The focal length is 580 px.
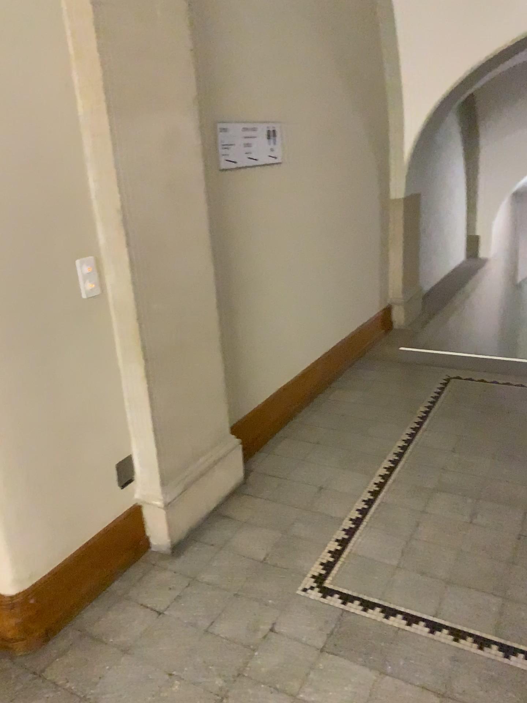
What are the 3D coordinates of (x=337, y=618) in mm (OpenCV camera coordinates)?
(267, 973, 2068)

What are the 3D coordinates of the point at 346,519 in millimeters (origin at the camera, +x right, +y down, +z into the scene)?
(374, 785, 2609)

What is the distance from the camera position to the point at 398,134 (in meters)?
4.75

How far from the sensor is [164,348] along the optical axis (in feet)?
7.81

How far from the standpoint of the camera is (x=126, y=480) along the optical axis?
242 cm

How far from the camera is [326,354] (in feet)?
13.6

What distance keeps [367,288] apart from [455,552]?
2.74 meters

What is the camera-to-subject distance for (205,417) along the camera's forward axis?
2701 mm

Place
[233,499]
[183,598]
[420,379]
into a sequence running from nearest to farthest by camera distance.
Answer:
[183,598] < [233,499] < [420,379]

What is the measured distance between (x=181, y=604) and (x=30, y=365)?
1050mm

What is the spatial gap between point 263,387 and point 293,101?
5.49 ft

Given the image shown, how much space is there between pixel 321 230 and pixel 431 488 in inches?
73.7

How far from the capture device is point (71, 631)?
82.4 inches

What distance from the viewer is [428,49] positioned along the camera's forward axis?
4.35 m

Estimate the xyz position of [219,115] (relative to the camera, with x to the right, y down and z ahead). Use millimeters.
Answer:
(-203, -1087, 2770)

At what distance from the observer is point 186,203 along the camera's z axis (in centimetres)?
240

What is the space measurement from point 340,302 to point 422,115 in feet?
5.63

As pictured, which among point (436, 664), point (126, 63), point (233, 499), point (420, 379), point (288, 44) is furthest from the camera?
point (420, 379)

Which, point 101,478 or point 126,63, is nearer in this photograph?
point 126,63

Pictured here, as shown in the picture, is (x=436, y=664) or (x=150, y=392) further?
(x=150, y=392)

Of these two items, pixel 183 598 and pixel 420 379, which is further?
pixel 420 379

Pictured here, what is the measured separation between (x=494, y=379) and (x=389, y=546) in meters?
1.99

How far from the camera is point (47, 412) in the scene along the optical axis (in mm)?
2027
